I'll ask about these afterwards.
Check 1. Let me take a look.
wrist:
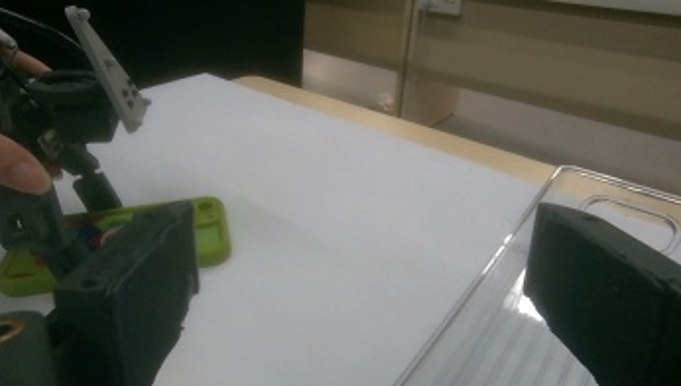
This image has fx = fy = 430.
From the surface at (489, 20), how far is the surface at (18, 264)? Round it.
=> 64 inches
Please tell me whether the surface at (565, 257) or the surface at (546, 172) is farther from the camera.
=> the surface at (546, 172)
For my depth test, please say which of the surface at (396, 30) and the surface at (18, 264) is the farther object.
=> the surface at (396, 30)
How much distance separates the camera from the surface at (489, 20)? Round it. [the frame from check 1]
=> 61 inches
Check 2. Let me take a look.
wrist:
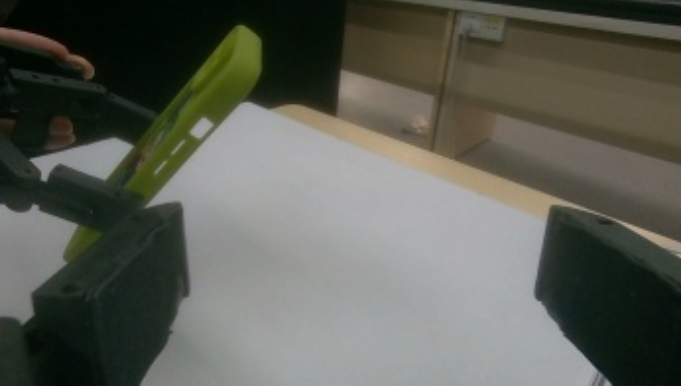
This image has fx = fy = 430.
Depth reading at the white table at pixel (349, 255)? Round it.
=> 14 inches
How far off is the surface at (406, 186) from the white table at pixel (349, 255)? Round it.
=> 6 inches
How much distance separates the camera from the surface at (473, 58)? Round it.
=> 65 inches
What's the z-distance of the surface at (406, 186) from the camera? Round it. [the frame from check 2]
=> 18 inches
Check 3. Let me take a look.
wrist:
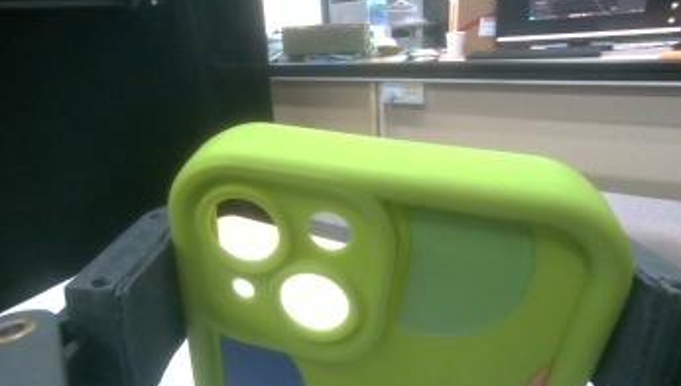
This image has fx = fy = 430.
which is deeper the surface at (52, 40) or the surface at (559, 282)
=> the surface at (52, 40)
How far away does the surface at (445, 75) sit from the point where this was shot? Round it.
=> 43 inches
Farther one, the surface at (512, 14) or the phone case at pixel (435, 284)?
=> the surface at (512, 14)
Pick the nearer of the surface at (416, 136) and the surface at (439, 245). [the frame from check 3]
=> the surface at (439, 245)
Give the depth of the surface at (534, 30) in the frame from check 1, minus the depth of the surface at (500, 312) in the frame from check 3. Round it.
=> 56 inches
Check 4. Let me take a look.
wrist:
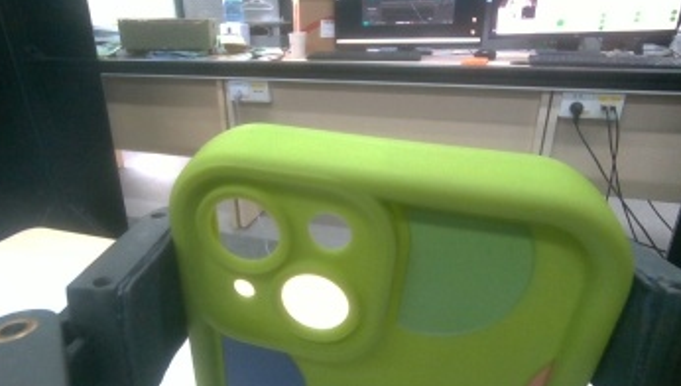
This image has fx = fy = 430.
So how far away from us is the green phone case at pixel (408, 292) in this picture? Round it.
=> 3 inches
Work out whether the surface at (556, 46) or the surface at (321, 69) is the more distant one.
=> the surface at (556, 46)
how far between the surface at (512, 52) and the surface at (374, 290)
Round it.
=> 72 inches
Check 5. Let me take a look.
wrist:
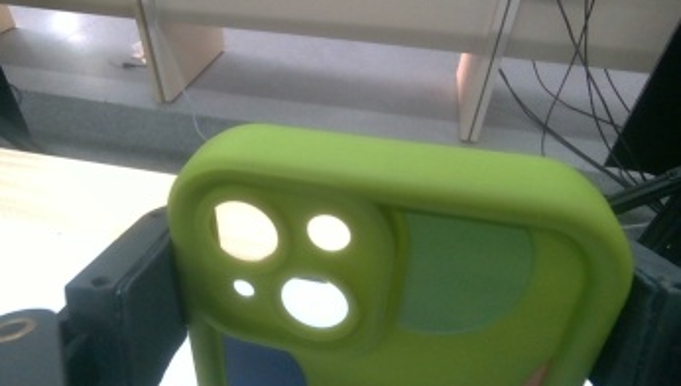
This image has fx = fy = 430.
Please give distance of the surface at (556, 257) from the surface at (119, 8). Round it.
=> 68 inches
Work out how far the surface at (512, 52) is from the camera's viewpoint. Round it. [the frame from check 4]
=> 66 inches
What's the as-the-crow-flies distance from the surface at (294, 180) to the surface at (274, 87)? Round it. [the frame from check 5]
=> 72 inches
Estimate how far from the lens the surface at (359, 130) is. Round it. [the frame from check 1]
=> 20 inches
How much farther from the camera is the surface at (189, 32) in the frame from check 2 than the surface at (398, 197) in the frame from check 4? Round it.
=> 47 inches
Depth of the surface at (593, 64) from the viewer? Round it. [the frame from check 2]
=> 56 inches
